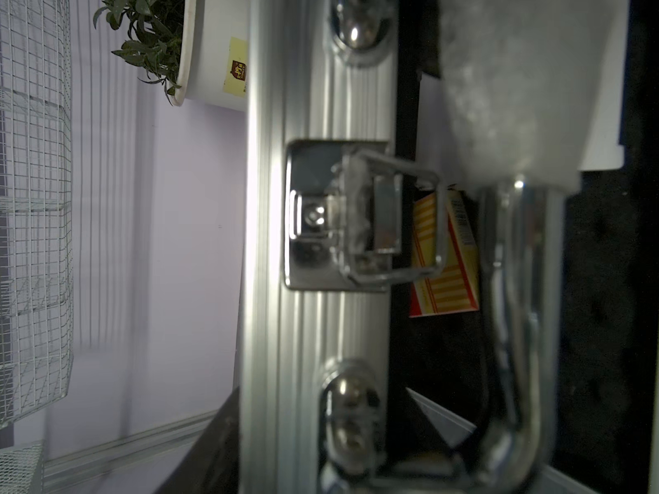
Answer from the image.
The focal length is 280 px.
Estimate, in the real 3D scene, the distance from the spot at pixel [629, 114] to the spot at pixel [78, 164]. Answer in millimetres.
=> approximately 608 mm
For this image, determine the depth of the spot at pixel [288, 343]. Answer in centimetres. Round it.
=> approximately 6 cm
